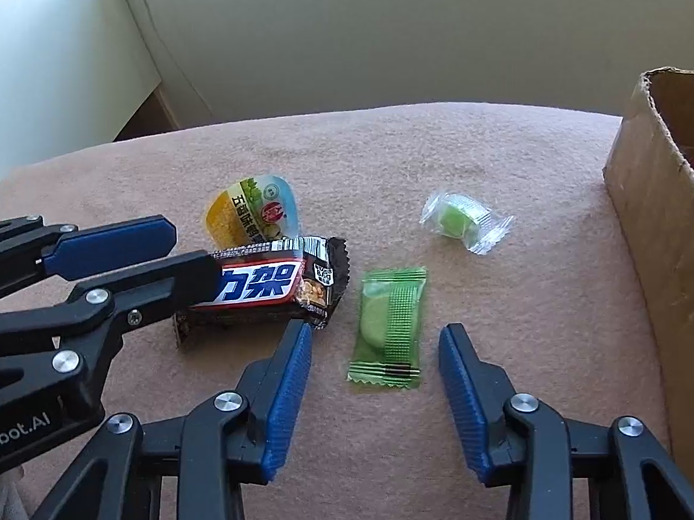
- the flat green foil-wrapped sweet at [390, 328] real width: 22 millimetres
- range the open brown cardboard box at [690, 244] to the flat green foil-wrapped sweet at [390, 328]: 104 millimetres
- front-most of the open brown cardboard box at [690, 244], the flat green foil-wrapped sweet at [390, 328]: the open brown cardboard box
